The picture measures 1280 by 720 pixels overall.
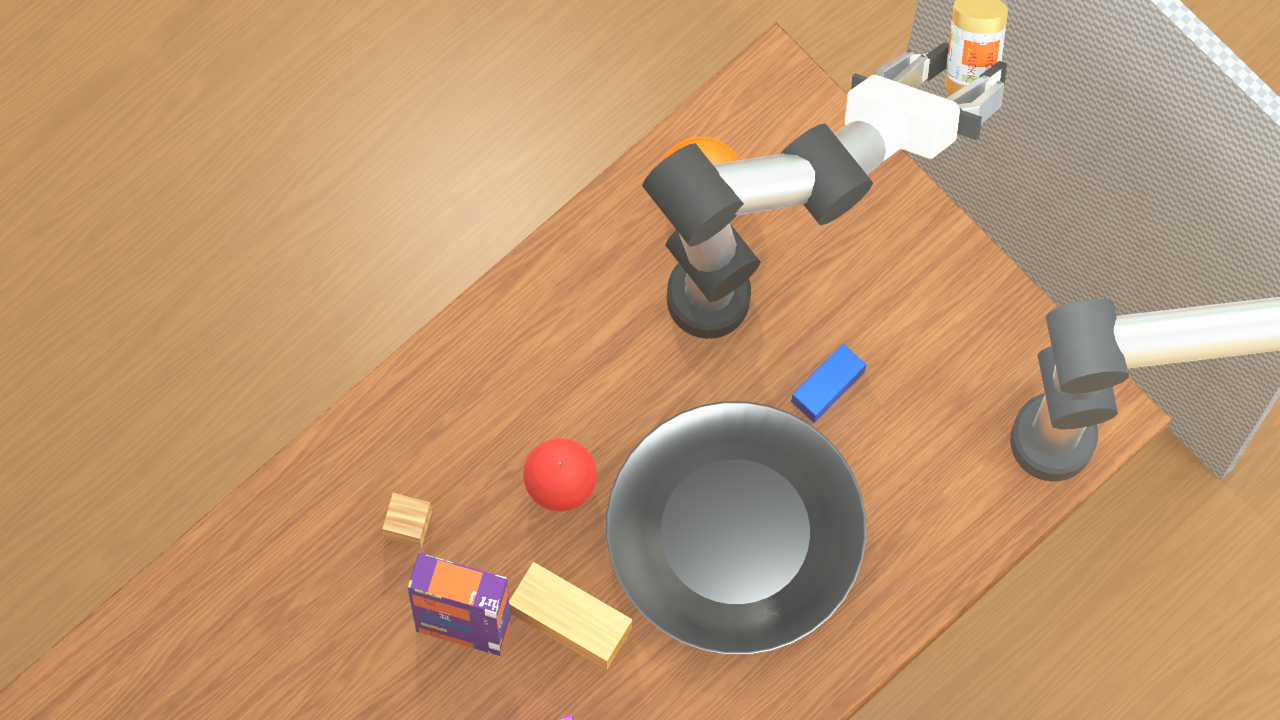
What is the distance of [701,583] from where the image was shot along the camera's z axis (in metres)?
3.447

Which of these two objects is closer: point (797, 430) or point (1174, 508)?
point (797, 430)

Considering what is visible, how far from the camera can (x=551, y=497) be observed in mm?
3420

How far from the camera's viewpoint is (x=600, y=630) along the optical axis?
3396 mm

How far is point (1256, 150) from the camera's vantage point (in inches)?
140.33

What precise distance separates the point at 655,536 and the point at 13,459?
113.7 cm

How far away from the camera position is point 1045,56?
3.832m

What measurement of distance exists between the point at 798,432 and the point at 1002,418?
0.637 feet

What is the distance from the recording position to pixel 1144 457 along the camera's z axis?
14.239 feet

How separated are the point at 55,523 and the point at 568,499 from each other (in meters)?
1.068

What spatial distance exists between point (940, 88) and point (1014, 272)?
651 millimetres

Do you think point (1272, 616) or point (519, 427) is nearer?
point (519, 427)

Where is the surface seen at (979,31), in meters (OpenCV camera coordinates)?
(0.308, -0.298, 3.391)

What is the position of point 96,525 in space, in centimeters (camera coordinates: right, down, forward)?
(-62.5, 19.0, 430.0)

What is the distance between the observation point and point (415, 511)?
135.06 inches

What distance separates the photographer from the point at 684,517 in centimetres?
346.5
